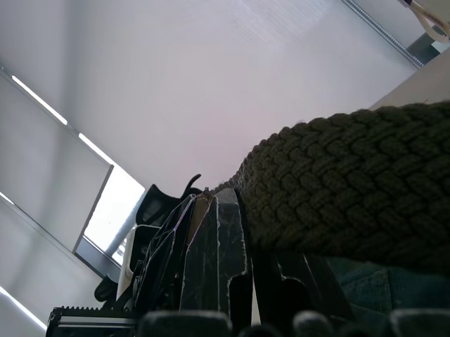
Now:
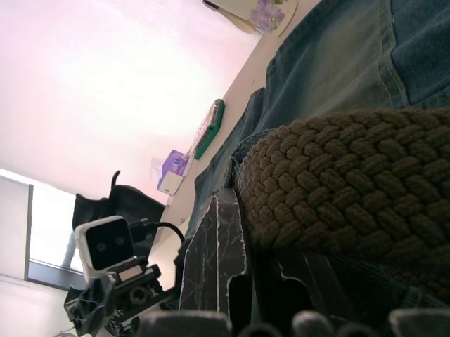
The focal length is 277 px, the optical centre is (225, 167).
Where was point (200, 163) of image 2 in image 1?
hidden
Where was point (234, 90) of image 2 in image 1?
hidden
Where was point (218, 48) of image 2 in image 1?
[355, 70]
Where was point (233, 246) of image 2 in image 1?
on the gripper
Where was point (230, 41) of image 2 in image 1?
[373, 65]
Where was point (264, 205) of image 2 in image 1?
on the gripper
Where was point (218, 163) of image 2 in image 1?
hidden
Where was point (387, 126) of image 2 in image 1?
on the gripper
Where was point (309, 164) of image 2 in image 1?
on the gripper
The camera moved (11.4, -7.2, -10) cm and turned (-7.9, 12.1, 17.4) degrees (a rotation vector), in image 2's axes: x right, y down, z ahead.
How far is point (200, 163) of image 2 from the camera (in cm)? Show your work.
In image 1: hidden, so can't triangulate
Depth by eye ≈ 74.2 cm
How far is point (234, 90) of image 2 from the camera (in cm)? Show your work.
In image 1: hidden, so can't triangulate
Depth by eye ≈ 70.3 cm
